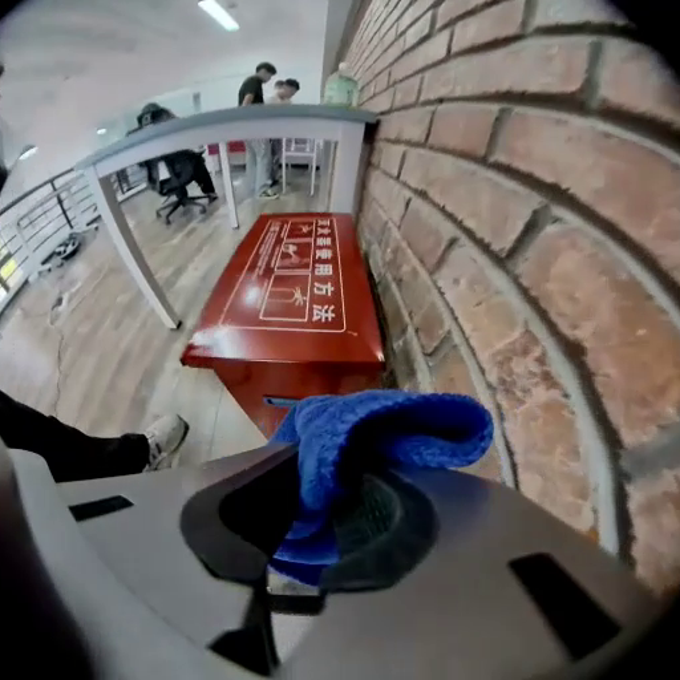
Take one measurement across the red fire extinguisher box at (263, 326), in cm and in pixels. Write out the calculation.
Actual size ≈ 19.8 cm
Endpoints: (186, 347), (373, 297)
Size in pixels = √((373 − 186)² + (347 − 297)²) = 194 px
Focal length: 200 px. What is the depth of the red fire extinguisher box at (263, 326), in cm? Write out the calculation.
Distance from the camera = focal length × actual size ÷ size in pixels = 200 × 19.8 ÷ 194 = 20.4 cm
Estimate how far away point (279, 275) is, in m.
0.24
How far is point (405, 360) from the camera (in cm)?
22.7
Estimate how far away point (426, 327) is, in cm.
18.6
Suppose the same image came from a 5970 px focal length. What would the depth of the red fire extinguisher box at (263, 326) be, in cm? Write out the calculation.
Distance from the camera = focal length × actual size ÷ size in pixels = 5970 × 19.8 ÷ 194 = 609.3 cm
